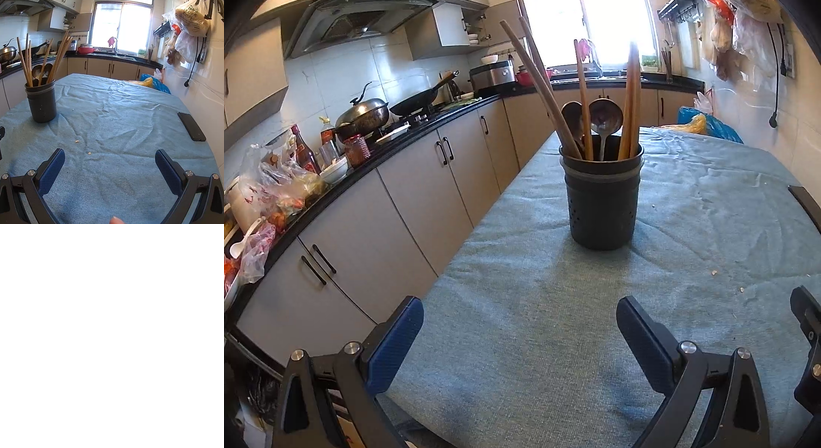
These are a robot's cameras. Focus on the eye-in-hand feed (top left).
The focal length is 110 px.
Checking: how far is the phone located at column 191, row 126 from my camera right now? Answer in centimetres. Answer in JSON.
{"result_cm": 32.7}

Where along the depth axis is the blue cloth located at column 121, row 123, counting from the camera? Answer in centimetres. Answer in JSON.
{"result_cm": 29.7}

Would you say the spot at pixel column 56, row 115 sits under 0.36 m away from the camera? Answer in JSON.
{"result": true}

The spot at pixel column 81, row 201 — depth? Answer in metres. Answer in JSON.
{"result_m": 0.117}

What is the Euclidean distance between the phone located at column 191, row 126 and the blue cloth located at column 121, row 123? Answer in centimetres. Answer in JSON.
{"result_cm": 27.6}

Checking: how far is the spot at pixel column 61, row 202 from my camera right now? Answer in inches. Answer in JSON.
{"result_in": 4.1}

